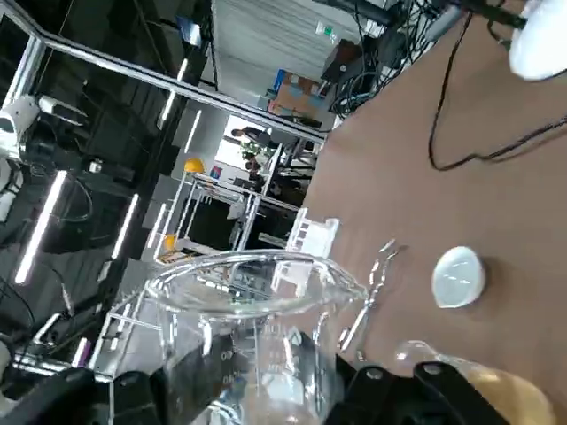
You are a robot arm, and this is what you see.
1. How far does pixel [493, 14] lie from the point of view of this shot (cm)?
around 37.4 cm
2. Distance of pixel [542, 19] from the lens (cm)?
around 34.5 cm
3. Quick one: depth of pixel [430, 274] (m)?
around 0.444 m
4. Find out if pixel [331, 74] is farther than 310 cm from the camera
no
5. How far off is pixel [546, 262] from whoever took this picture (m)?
around 0.294 m
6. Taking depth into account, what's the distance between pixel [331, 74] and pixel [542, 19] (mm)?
around 999 mm
